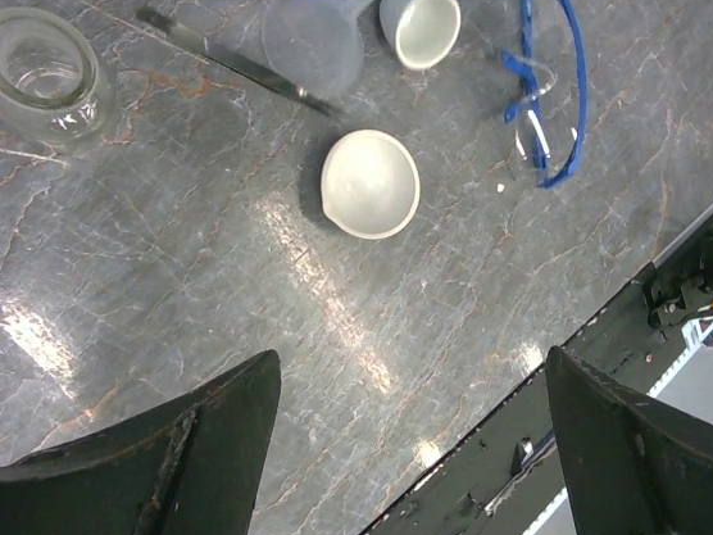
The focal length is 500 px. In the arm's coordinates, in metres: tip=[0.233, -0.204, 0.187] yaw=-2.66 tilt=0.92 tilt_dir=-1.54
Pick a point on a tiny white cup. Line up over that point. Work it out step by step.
Tiny white cup: at (419, 17)
Going straight down, the gripper lands at: (268, 306)
Error right in the picture ~ 0.082 m
Error up in the picture ~ 0.169 m
Picture right, in the arm's axes = (cos(yaw), sin(yaw)) = (cos(-2.66), sin(-2.66)) = (-0.886, -0.463)
Picture up, in the arm's axes = (-sin(yaw), cos(yaw)) = (0.463, -0.886)
Move = error right * picture right + error up * picture up = 0.082 * (-0.886, -0.463) + 0.169 * (0.463, -0.886) = (0.006, -0.188) m
Goal = tip + move = (0.233, -0.204) + (0.006, -0.188) = (0.239, -0.392) m
Distance to move = sqrt(0.006**2 + (-0.188)**2) = 0.188 m
Lined up before moving (within 0.02 m)? 0.188 >= 0.02, so no
